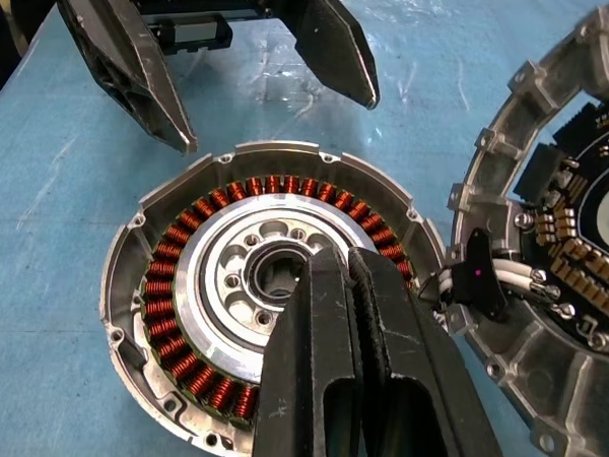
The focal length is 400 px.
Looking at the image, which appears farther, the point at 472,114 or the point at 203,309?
the point at 472,114

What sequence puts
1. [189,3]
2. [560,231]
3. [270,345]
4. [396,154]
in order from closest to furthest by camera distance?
1. [270,345]
2. [560,231]
3. [189,3]
4. [396,154]

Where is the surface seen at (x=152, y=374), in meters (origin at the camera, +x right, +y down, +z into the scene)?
(-0.039, 0.038, 0.103)

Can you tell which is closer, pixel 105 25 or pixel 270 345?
pixel 270 345

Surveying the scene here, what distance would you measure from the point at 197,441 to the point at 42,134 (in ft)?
0.54

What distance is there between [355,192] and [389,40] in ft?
0.53

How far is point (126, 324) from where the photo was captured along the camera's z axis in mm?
105

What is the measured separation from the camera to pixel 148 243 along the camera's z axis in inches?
4.67

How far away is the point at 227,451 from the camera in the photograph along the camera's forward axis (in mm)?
94

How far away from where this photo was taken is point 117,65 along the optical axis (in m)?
0.11

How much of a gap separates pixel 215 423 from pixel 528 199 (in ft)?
0.31

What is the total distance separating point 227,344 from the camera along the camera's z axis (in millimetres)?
103

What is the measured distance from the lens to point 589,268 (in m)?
0.08

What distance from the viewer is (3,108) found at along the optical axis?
0.19 meters

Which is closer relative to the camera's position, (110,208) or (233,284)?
(233,284)

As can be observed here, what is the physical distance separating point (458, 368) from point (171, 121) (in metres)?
0.09

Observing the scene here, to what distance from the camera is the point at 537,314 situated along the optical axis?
0.283ft

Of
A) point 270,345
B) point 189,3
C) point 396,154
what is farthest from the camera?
point 396,154

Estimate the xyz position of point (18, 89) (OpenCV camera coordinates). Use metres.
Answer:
(-0.148, -0.072, 0.202)

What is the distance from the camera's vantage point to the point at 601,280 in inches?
3.19

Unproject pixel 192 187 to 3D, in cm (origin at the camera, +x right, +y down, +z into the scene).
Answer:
(-3.6, -1.3, 12.7)

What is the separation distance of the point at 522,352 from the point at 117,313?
0.10 metres

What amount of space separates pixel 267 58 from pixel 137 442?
199mm
